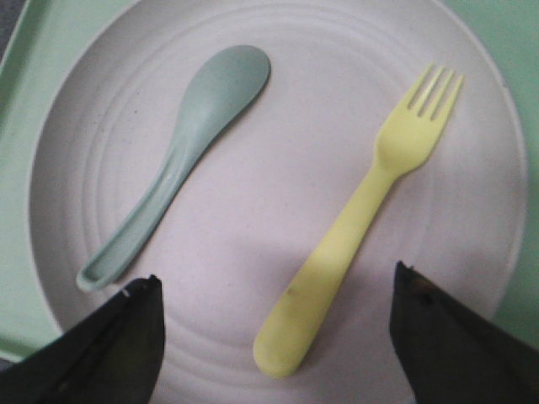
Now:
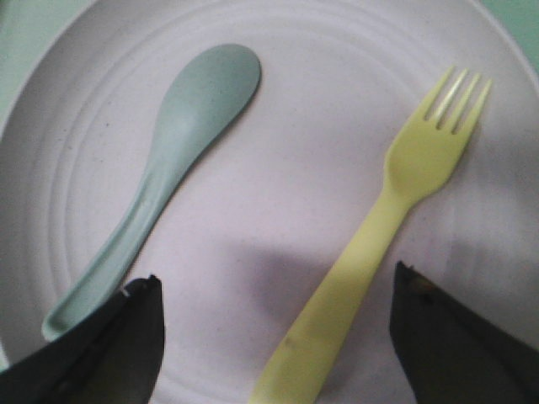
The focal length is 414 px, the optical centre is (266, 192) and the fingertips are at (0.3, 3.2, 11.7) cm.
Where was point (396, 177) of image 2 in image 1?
[383, 155]
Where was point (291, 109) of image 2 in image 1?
[296, 100]
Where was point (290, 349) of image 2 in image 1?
[292, 297]
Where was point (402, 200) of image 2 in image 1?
[388, 175]
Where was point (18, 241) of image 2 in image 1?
[57, 205]
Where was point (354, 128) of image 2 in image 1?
[349, 116]
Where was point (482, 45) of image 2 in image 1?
[455, 47]
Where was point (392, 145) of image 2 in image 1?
[381, 129]
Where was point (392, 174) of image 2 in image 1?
[380, 153]
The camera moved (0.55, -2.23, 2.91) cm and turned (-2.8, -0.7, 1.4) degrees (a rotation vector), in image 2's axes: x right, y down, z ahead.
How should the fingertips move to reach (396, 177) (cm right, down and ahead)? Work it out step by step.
Match in image 1: (383, 155)
Lens distortion: small
With the camera's turn undone = (383, 155) rotated by (2.8, 0.7, -1.4) degrees = (388, 131)
Shift in y = 131 - 177 = -46 px
Pixels from centre = 131 - 192 = -61 px
Depth = (focal length × move down - pixels from centre × move ahead) / shift = (414 × (-2.23) - (-61) × 2.91) / (-46) = (-923.22 - (-177.51)) / (-46) = -745.71 / (-46) = 16.2 cm
Right of the camera = (x - centre x) × depth / focal length = (396 - 266) × 16.2 / 414 = 5.1 cm
Down from the camera = (y - centre y) × depth / focal length = (177 - 192) × 16.2 / 414 = -0.6 cm
Offset = (right, down, depth) - fingertips = (5.1, -0.6, 16.2) - (0.3, 3.2, 11.7) = (4.8, -3.8, 4.5) cm
Between the fingers? no
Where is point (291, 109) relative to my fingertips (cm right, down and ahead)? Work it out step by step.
Match in image 1: (296, 100)
Lens distortion: small
With the camera's turn undone = (296, 100) rotated by (2.8, 0.7, -1.4) degrees = (299, 78)
Shift in y = 78 - 109 = -31 px
Pixels from centre = 78 - 192 = -114 px
Depth = (focal length × move down - pixels from centre × move ahead) / shift = (414 × (-2.23) - (-114) × 2.91) / (-31) = (-923.22 - (-331.74)) / (-31) = -591.48 / (-31) = 19.1 cm
Right of the camera = (x - centre x) × depth / focal length = (291 - 266) × 19.1 / 414 = 1.2 cm
Down from the camera = (y - centre y) × depth / focal length = (109 - 192) × 19.1 / 414 = -3.8 cm
Offset = (right, down, depth) - fingertips = (1.2, -3.8, 19.1) - (0.3, 3.2, 11.7) = (0.9, -7.0, 7.4) cm
Between the fingers? no
